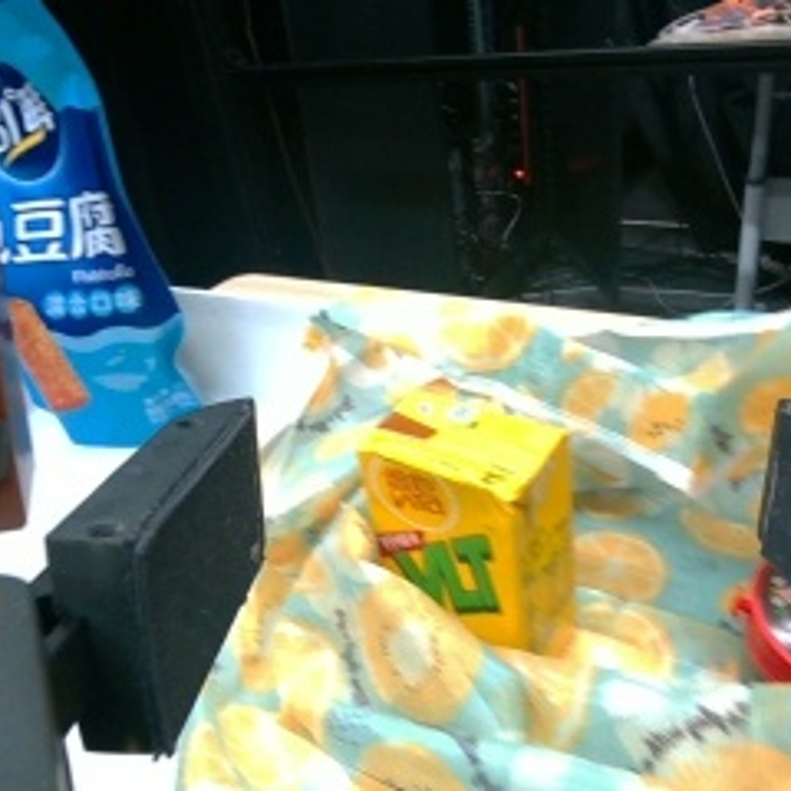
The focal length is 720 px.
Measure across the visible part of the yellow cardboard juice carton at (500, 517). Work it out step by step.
Real size ≈ 7.2 cm
Edges: (370, 517), (571, 517)
Size in pixels = 571 - 370 = 201 px
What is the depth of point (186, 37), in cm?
139.6
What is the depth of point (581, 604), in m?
0.30
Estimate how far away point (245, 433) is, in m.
0.09
